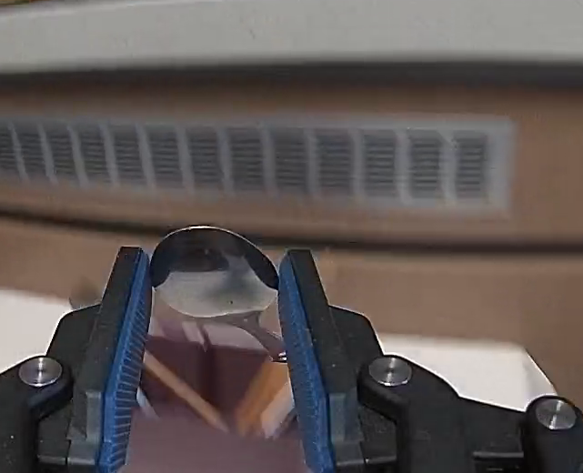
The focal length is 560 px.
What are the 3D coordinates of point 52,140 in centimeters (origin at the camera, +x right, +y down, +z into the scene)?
(-23.4, -8.9, 50.8)

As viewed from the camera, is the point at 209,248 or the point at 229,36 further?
the point at 229,36

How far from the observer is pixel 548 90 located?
0.398 meters

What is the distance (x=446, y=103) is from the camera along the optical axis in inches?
16.49

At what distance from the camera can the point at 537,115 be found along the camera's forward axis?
409 mm

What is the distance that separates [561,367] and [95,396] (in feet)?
1.794

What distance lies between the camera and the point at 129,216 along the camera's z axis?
0.531 metres

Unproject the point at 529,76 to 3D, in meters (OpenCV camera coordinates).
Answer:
(0.189, -0.114, 0.396)

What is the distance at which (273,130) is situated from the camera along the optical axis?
45.8 cm

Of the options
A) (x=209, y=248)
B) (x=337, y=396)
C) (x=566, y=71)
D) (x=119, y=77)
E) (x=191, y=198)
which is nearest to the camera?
(x=337, y=396)

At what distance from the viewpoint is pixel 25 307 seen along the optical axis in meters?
0.594

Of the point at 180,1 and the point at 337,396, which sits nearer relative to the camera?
the point at 337,396

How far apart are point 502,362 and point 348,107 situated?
0.913 feet

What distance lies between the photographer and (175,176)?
0.497 metres

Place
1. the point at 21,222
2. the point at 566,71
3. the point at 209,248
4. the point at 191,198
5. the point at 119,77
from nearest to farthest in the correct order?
the point at 209,248, the point at 566,71, the point at 119,77, the point at 191,198, the point at 21,222

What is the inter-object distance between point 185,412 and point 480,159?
0.293 metres

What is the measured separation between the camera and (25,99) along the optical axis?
491 millimetres

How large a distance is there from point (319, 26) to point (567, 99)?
0.207 meters

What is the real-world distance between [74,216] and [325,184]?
0.268 meters

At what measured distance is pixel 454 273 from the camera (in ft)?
1.610

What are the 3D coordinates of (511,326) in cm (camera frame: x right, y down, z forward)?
(21.0, 9.2, 50.5)

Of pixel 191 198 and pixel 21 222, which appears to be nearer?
pixel 191 198

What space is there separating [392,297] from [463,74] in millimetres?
213
